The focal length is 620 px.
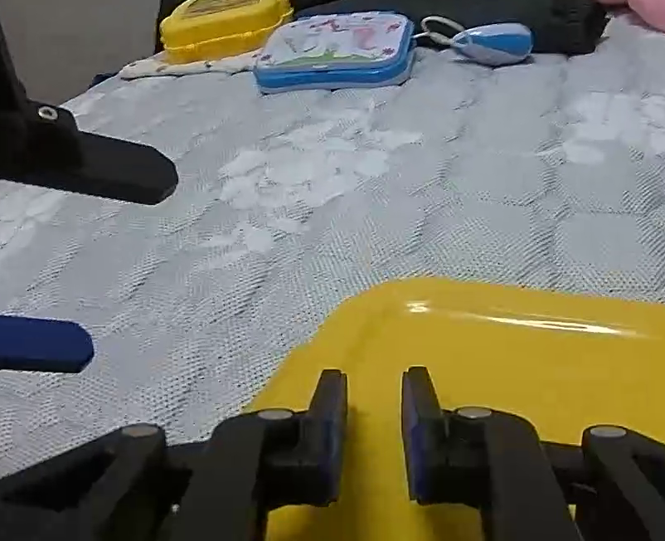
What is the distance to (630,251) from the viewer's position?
0.31m

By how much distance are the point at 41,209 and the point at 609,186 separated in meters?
0.41

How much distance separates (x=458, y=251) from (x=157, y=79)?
0.50 meters

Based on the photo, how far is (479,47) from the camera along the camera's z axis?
21.91 inches

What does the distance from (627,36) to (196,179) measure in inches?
21.04

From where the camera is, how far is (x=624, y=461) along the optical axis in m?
0.08

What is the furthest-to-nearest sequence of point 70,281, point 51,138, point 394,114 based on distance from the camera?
point 394,114 → point 70,281 → point 51,138

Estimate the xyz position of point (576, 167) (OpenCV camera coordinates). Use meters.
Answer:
(0.164, -0.069, 0.389)

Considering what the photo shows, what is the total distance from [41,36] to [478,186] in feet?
5.13

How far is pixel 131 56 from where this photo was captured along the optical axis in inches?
56.03

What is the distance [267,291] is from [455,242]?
0.10 m

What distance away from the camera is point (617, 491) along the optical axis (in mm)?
72

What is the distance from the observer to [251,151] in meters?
0.47

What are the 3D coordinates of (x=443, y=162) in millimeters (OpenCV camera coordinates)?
(76, -74, 415)

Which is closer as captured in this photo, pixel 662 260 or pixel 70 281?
pixel 662 260

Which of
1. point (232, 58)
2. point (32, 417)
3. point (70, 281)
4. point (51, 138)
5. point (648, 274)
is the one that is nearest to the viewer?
point (51, 138)

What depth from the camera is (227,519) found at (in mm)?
69

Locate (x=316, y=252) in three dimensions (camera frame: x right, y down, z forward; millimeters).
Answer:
(-9, -10, 342)

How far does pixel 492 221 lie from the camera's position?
13.65 inches

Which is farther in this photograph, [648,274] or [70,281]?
[70,281]

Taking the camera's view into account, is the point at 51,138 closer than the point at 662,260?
Yes

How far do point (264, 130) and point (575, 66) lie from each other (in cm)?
31.9

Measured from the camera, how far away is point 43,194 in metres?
0.46
